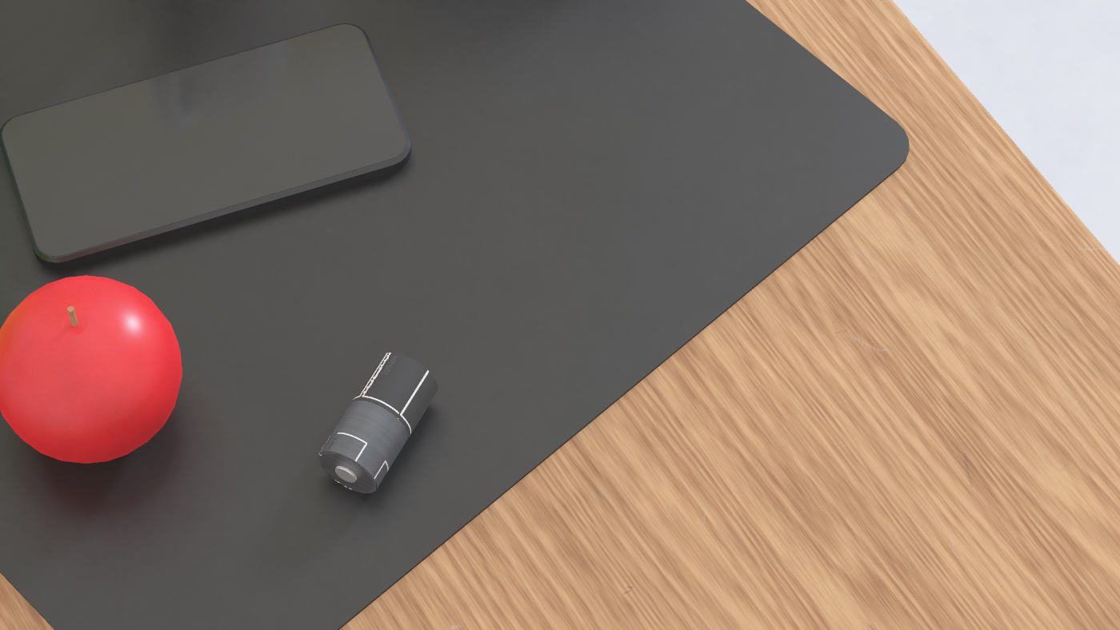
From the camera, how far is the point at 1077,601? The point at 1077,601 sits about 1.16 metres away.
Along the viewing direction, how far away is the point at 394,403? Roughly 1.18 metres from the viewpoint.
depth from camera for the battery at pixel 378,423 Roughly 1.17 metres.
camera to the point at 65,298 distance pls Close to 1.16 metres.
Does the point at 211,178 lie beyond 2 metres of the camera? no
